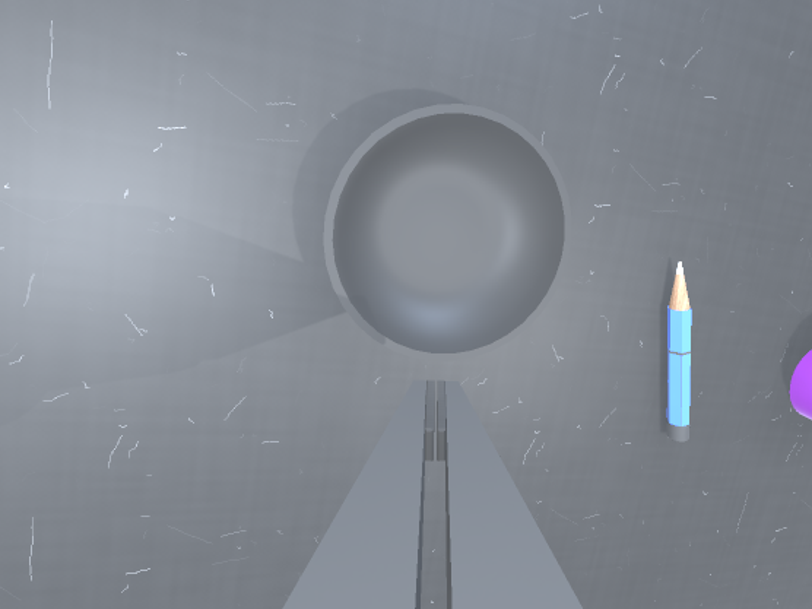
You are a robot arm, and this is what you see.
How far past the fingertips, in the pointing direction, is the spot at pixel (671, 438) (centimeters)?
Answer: 7.0 centimeters
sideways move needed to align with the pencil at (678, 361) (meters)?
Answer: right 0.117 meters
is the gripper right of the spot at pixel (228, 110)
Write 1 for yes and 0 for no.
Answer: 1
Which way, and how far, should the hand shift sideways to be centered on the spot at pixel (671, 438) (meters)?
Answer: right 0.120 meters
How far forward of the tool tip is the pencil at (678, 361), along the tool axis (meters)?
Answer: 0.077 meters
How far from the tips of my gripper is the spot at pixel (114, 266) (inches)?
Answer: 4.7 inches
